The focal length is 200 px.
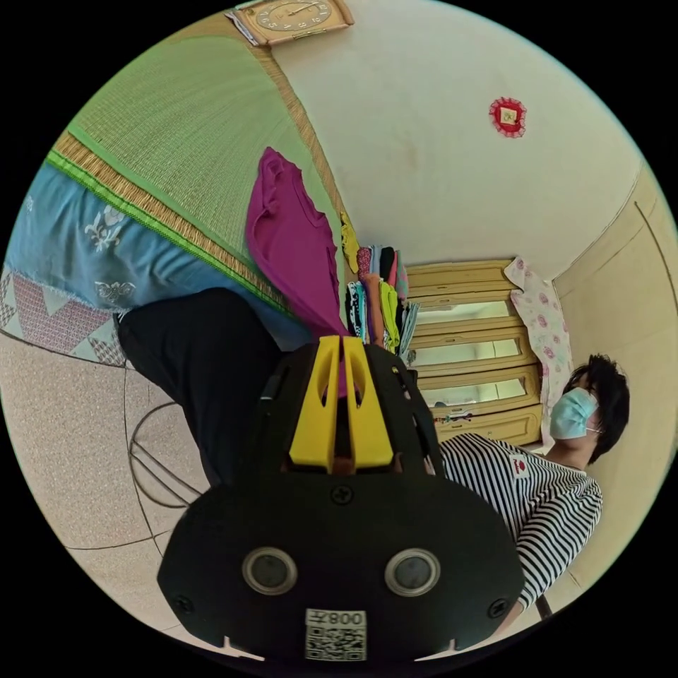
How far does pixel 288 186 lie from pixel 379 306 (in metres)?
0.739

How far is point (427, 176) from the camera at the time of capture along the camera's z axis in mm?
954

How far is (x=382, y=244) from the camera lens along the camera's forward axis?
1.670m

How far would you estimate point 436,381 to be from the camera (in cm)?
173.1

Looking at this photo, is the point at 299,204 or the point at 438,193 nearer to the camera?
the point at 299,204

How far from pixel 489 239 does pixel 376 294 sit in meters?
1.496

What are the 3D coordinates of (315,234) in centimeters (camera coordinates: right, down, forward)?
(-9.0, -38.6, 62.4)

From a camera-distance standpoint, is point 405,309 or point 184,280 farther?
point 405,309

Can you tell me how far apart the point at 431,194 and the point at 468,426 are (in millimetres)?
1960

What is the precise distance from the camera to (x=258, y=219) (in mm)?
341

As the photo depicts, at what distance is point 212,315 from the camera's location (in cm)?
26.8

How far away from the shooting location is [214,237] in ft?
0.784

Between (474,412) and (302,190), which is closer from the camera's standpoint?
(302,190)

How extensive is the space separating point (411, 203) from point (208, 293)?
60.23 inches

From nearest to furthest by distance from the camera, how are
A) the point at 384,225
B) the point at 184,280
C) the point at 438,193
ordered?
the point at 184,280, the point at 438,193, the point at 384,225

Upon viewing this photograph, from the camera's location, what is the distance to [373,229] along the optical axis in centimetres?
149.8

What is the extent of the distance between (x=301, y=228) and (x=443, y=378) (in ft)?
5.675

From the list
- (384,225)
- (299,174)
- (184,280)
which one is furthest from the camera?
(384,225)

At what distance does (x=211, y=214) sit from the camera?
23.0 cm

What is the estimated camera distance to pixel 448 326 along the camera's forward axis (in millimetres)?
1765

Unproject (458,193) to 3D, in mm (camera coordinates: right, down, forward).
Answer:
(847, -1109, 1042)

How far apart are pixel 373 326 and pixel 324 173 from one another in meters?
0.895

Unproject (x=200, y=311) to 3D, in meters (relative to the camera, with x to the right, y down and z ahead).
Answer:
(-0.218, -0.053, 0.261)
